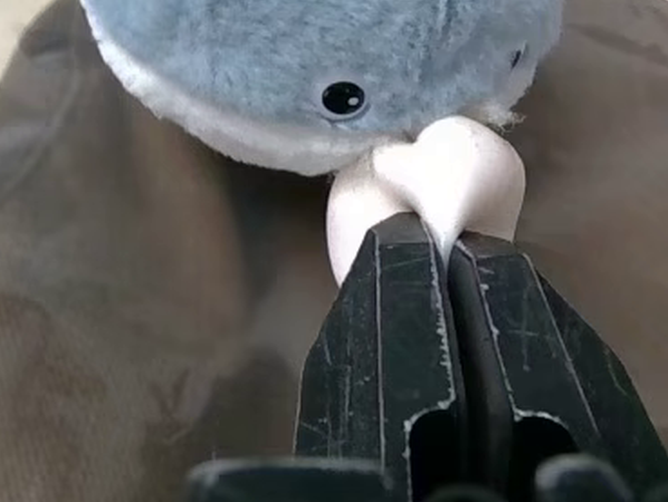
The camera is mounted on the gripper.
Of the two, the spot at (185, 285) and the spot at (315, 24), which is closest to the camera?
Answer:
the spot at (315, 24)
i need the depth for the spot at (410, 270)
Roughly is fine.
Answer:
91 mm
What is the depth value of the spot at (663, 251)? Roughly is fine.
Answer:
135 mm
